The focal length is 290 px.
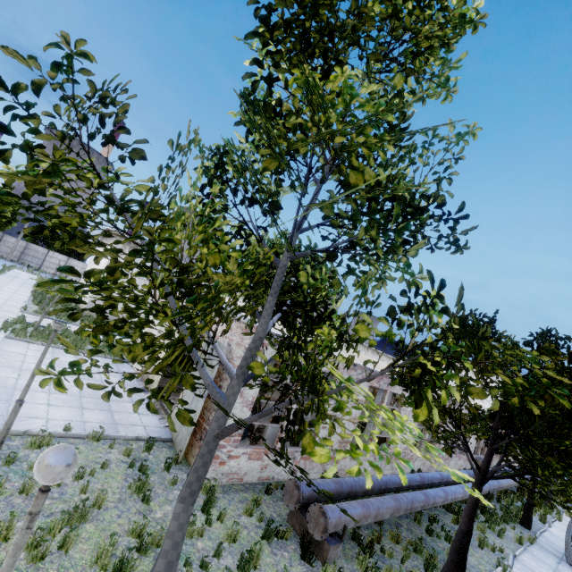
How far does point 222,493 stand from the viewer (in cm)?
862

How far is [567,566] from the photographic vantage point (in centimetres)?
1277

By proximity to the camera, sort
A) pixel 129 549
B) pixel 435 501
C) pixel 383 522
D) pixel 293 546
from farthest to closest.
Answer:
pixel 435 501, pixel 383 522, pixel 293 546, pixel 129 549

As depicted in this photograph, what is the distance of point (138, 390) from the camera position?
3230 mm

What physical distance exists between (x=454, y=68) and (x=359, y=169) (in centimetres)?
304

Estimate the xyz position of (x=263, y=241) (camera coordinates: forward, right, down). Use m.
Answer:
(5.17, -0.41, -0.80)

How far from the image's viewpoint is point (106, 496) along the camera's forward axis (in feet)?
21.2

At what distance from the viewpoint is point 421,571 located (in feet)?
26.5

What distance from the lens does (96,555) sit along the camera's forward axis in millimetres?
5203

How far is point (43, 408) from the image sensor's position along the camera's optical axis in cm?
941

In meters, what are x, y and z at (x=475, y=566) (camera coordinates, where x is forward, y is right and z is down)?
(9.95, 6.61, 9.75)

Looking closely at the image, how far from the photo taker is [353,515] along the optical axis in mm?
7883

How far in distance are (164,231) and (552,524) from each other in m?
28.2

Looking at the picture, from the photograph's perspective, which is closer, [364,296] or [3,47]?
[3,47]

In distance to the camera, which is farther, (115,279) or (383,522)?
(383,522)

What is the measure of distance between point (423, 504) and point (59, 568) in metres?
11.1

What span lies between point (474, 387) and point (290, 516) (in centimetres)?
853

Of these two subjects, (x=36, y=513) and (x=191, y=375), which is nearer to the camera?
(x=36, y=513)

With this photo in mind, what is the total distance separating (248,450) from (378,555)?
4.87 metres

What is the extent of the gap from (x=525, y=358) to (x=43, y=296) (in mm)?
35272

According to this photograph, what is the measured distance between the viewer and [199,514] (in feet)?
24.4

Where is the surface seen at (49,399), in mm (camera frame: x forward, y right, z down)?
(10141, -8382, 4009)

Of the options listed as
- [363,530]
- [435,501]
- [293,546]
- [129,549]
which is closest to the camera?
[129,549]
